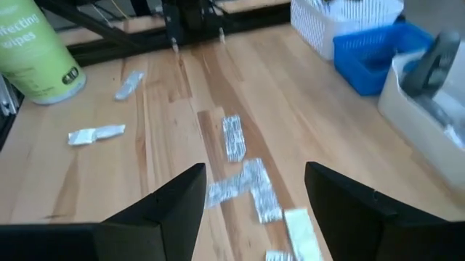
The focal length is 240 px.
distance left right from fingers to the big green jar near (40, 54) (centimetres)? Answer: Left 32.9cm
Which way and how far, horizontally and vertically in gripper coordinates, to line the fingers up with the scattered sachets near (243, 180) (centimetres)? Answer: Left 0.3cm, down 11.8cm
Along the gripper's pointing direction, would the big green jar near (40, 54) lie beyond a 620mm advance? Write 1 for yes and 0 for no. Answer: 0
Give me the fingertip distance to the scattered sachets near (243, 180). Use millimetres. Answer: 211mm
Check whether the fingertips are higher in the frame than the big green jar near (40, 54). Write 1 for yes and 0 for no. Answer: 0
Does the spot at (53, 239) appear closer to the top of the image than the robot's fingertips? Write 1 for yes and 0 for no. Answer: 0
